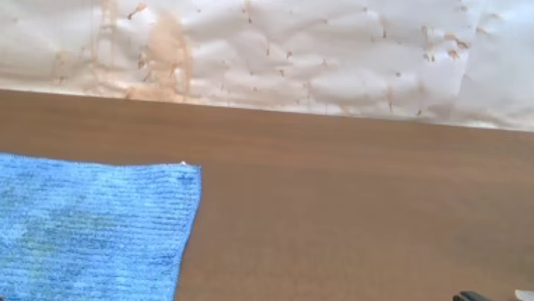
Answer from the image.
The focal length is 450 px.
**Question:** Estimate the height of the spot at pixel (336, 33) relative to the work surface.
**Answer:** 10.8cm

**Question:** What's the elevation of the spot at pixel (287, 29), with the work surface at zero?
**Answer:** 10.8cm

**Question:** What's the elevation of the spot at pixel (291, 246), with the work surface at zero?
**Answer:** 0.0cm

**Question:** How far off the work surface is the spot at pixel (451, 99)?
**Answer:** 3.4cm

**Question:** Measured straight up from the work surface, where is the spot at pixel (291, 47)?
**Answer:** 8.6cm

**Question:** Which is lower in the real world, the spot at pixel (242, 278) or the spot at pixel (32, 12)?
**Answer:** the spot at pixel (242, 278)

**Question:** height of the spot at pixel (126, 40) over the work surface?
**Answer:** 7.9cm

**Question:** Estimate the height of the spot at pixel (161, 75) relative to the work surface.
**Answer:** 3.4cm

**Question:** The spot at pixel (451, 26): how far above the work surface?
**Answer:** 12.9cm

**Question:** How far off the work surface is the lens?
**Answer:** 25.2cm

